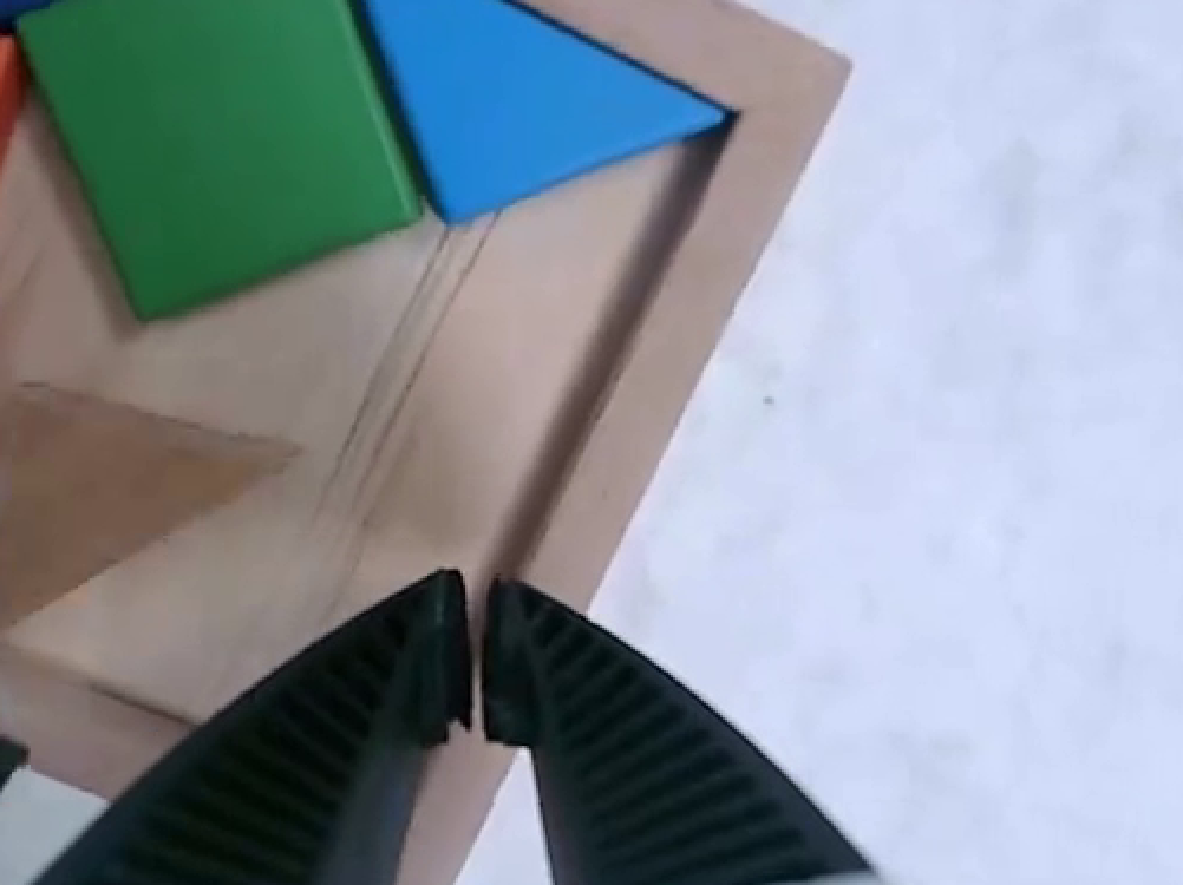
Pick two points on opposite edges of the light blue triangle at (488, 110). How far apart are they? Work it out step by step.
Actual size ≈ 2.4 cm
Edges: (439, 208), (538, 12)
Apparent size = √((538 − 439)² + (208 − 12)²) = 220 px
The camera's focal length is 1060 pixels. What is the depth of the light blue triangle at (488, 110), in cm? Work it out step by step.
Distance from the camera = focal length × actual size / apparent size = 1060 × 2.4 / 220 = 11.6 cm
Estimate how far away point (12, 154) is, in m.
0.13
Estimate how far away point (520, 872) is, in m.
0.15
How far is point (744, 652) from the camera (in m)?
0.14
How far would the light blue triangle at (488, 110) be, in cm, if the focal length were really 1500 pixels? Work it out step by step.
Distance from the camera = focal length × actual size / apparent size = 1500 × 2.4 / 220 = 16.4 cm
